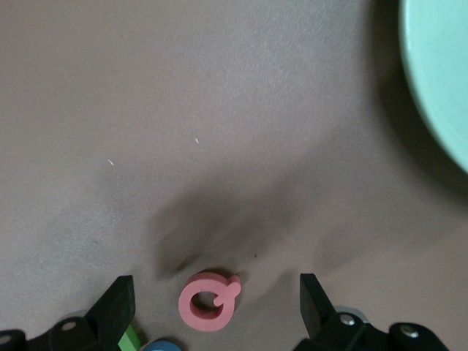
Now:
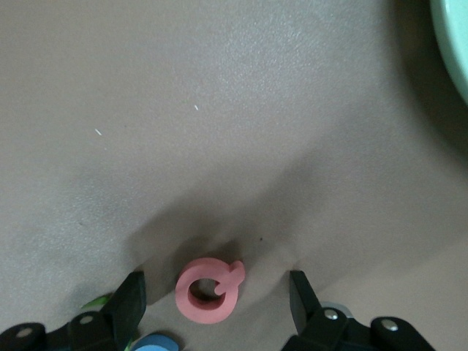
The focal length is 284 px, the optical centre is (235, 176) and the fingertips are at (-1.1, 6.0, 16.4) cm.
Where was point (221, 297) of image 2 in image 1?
[219, 308]
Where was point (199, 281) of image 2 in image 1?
[200, 293]
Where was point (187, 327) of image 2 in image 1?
[190, 334]
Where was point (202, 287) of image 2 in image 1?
[203, 298]
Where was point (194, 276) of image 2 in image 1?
[196, 289]
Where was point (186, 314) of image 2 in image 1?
[188, 322]
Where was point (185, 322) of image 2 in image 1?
[187, 330]
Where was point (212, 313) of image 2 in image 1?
[212, 322]
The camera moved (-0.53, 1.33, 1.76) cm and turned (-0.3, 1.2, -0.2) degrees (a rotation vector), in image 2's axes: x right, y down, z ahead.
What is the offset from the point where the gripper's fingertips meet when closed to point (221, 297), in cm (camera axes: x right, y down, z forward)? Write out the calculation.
Match in image 1: (219, 308)
Lens distortion: small
With the camera's turn undone = (219, 308) rotated by (0.3, -1.2, 0.2) degrees = (213, 306)
Shift in y = 306 - 297 = 9 px, too small to triangulate
Depth by eye ≈ 15.1 cm
Right of the camera = (x - centre x) · depth / focal length = (221 - 235) · 15.1 / 284 = -0.7 cm
Down from the camera = (y - centre y) · depth / focal length = (297 - 176) · 15.1 / 284 = 6.4 cm
Offset = (right, down, depth) - fingertips = (-0.7, 6.4, 15.1) - (-1.1, 6.0, 16.4) = (0.4, 0.4, -1.3) cm
Between the fingers? yes
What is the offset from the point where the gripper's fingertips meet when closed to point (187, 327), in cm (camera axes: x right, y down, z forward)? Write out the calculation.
Match in image 1: (190, 334)
Lens distortion: small
With the camera's turn undone = (190, 334) rotated by (0.3, -1.2, 0.2) degrees = (183, 332)
Shift in y = 332 - 327 = 5 px, too small to triangulate
Depth by eye ≈ 15.4 cm
Right of the camera = (x - centre x) · depth / focal length = (187 - 235) · 15.4 / 284 = -2.6 cm
Down from the camera = (y - centre y) · depth / focal length = (327 - 176) · 15.4 / 284 = 8.2 cm
Offset = (right, down, depth) - fingertips = (-2.6, 8.2, 15.4) - (-1.1, 6.0, 16.4) = (-1.5, 2.2, -1.0) cm
Between the fingers? no
